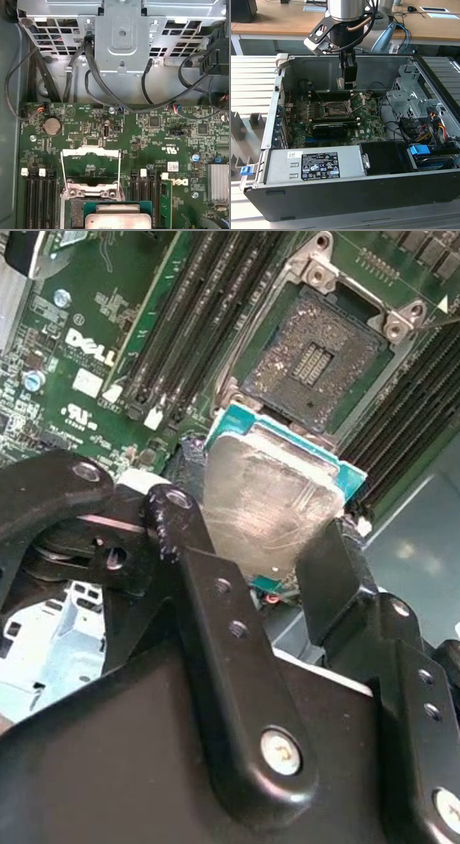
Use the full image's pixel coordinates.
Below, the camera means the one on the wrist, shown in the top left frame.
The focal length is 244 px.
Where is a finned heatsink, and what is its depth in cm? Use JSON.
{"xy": [228, 182], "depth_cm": 27.7}
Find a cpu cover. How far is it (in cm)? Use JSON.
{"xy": [92, 152], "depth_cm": 28.8}
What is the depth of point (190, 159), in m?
0.288
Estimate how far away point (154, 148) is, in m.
0.291
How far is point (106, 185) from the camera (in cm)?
27.8
